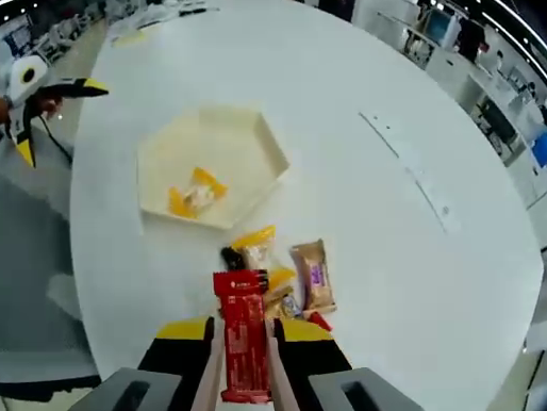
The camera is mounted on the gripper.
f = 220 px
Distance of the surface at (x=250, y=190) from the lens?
From the viewpoint of this photo, the surface at (x=250, y=190) is 0.302 m away.
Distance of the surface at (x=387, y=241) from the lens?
From the viewpoint of this photo, the surface at (x=387, y=241) is 0.295 m away.
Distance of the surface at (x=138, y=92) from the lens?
From the viewpoint of this photo, the surface at (x=138, y=92) is 0.413 m away.
